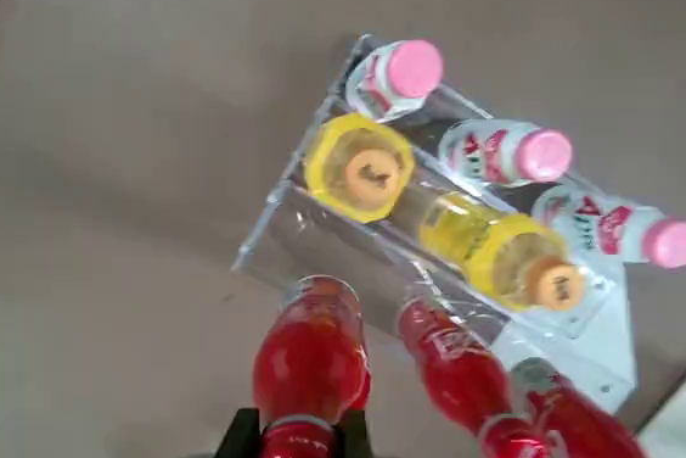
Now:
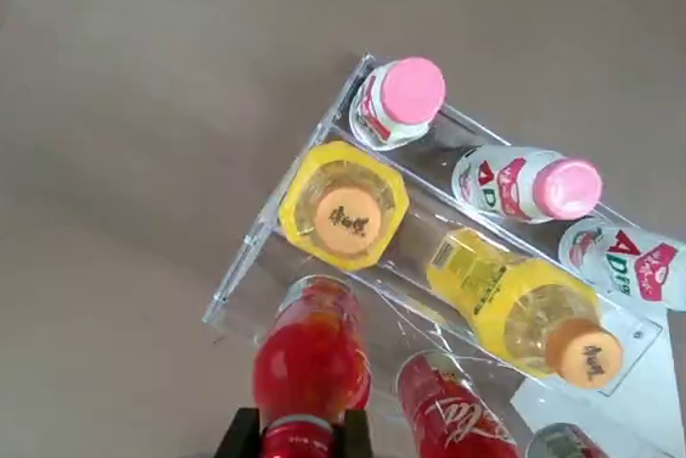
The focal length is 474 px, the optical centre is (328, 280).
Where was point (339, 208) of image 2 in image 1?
[366, 165]
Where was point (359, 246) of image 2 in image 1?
[380, 198]
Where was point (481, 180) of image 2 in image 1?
[467, 150]
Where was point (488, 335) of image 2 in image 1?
[476, 276]
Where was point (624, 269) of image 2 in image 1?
[588, 228]
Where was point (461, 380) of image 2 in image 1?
[454, 316]
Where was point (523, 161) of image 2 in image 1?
[505, 132]
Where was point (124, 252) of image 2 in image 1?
[136, 218]
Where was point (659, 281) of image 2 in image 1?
[617, 237]
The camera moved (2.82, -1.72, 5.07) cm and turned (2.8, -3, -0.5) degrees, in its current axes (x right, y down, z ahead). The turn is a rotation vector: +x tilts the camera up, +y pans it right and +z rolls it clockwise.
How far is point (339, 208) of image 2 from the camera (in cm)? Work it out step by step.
Match in image 1: (366, 165)
Lens distortion: small
Without the rotation = (366, 165) rotated by (-2.8, 3, 0.5) degrees = (391, 189)
Disparity in x = 391 - 339 = 52 px
Pixels from centre = 391 - 328 = 63 px
Depth = (focal length · move right - pixels from centre · move ahead) / disparity = (474 · 2.82 - 63 · 5.07) / 52 = (1336.68 - 319.41) / 52 = 1017.27 / 52 = 19.6 cm
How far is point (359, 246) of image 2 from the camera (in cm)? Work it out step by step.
Match in image 1: (380, 198)
Lens distortion: small
Without the rotation = (380, 198) rotated by (-2.8, 3, 0.5) degrees = (405, 222)
Disparity in x = 405 - 359 = 46 px
Pixels from centre = 405 - 328 = 77 px
Depth = (focal length · move right - pixels from centre · move ahead) / disparity = (474 · 2.82 - 77 · 5.07) / 46 = (1336.68 - 390.39) / 46 = 946.29 / 46 = 20.6 cm
